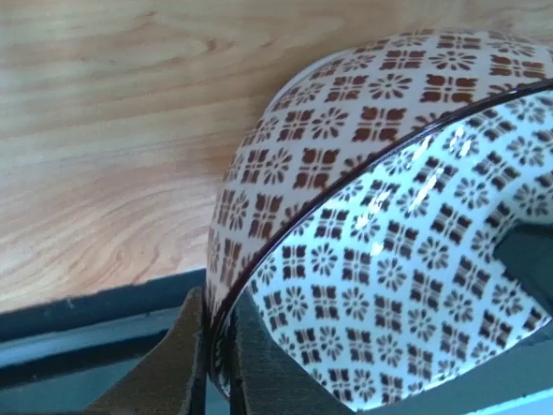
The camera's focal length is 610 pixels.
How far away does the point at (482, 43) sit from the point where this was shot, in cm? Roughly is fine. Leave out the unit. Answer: 12
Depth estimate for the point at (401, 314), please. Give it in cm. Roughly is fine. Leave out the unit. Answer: 19
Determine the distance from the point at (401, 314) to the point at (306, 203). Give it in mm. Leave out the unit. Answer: 93
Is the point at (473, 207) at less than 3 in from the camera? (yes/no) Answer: no
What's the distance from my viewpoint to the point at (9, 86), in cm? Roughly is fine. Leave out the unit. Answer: 14
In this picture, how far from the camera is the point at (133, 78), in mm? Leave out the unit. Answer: 150
